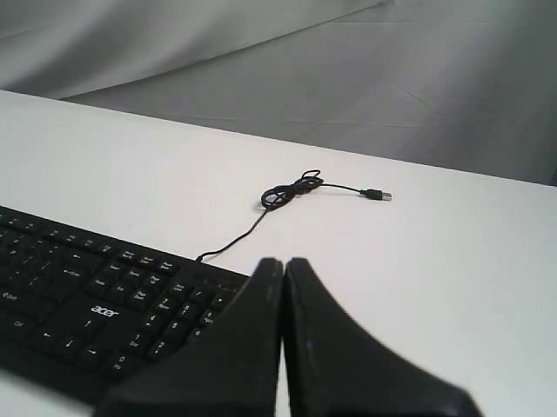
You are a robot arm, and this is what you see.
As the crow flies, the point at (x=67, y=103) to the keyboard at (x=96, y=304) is 52.4 cm.
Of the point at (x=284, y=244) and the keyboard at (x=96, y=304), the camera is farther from the point at (x=284, y=244).
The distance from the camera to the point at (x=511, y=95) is 85.6 cm.
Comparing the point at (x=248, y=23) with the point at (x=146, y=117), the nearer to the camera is the point at (x=146, y=117).
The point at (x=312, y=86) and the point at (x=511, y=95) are 40.0 cm apart.
